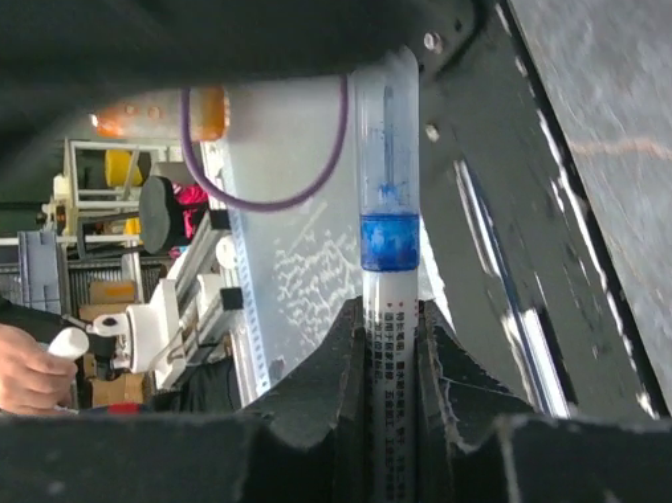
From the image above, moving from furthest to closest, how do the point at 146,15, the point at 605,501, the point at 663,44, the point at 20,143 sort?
1. the point at 663,44
2. the point at 20,143
3. the point at 146,15
4. the point at 605,501

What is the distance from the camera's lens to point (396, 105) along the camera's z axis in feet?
0.358

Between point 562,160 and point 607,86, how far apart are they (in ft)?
0.134

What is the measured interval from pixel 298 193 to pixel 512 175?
286mm

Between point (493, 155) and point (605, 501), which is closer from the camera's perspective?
point (605, 501)

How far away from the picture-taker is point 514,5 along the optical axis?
0.294m

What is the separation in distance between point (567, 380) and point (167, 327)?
2.411 ft

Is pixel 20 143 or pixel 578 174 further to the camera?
pixel 578 174

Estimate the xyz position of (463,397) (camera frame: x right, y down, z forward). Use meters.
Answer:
(0.019, 0.021, 0.082)

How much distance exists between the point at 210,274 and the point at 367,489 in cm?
73.4

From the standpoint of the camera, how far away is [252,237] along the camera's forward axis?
0.681m

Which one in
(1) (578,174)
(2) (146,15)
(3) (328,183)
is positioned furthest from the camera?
(3) (328,183)

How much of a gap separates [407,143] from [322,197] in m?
0.398

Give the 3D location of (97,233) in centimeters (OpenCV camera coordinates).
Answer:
(-145.7, -11.2, 372.0)

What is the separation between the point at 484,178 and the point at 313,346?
275 millimetres

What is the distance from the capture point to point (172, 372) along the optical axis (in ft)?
3.029

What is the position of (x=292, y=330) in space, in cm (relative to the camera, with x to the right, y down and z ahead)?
(-4.2, 7.8, 58.1)

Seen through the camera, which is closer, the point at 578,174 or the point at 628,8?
the point at 628,8

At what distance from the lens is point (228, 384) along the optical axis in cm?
79.7

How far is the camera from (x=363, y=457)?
108 mm

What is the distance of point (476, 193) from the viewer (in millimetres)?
324

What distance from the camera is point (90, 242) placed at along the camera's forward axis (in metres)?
3.683

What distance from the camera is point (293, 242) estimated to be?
0.573 m
